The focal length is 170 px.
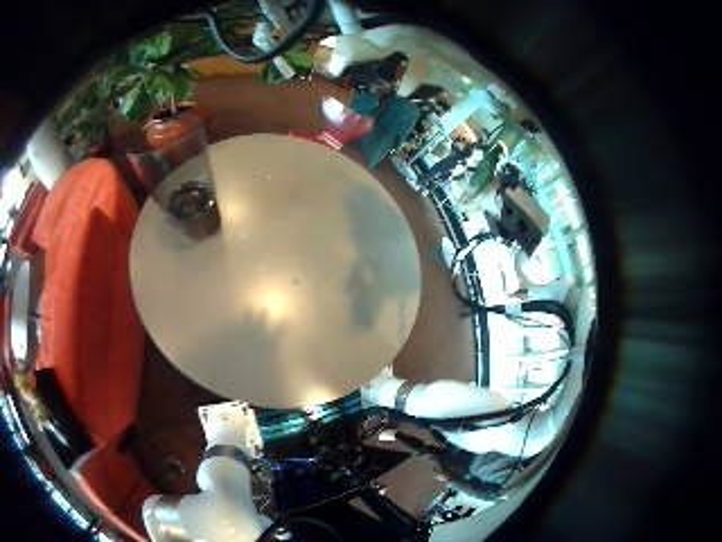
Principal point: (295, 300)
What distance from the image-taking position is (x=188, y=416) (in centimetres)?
82.4

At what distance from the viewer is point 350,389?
1.260 ft

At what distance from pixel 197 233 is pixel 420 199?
3356 mm

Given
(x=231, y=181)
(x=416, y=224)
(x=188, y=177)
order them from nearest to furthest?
(x=188, y=177), (x=231, y=181), (x=416, y=224)

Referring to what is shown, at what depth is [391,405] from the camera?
361mm

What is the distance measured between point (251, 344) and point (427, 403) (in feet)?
1.312

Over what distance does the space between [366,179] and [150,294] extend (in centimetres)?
80.4

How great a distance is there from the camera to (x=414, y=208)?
1979 mm

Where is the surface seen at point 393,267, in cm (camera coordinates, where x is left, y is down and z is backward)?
(-31.8, -10.6, -48.7)

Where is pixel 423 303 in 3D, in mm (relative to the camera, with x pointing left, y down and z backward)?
(-1434, 35, -1598)

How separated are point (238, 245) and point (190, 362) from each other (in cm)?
28.4

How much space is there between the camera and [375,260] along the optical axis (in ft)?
1.543

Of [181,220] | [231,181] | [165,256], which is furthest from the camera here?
[231,181]

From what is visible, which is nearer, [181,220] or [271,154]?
[181,220]

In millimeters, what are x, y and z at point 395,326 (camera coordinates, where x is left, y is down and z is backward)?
(-300, 76, -450)

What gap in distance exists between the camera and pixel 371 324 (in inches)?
16.89

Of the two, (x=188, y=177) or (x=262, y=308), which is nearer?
(x=188, y=177)

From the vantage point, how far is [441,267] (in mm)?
1866

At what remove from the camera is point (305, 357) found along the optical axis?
37.2cm

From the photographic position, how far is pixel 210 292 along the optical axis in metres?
0.346

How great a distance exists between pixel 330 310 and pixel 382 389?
0.279m

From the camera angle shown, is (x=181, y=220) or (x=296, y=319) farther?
(x=296, y=319)

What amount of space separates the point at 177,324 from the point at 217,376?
0.462 feet
